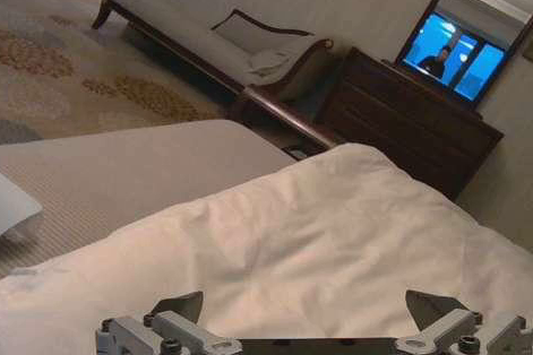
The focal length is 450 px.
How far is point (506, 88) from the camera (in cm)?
315.4
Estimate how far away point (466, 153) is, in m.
2.901
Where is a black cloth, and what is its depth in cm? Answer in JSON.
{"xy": [433, 67], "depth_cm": 326.0}
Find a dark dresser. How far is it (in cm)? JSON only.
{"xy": [378, 106], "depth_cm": 303.5}
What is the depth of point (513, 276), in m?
1.217
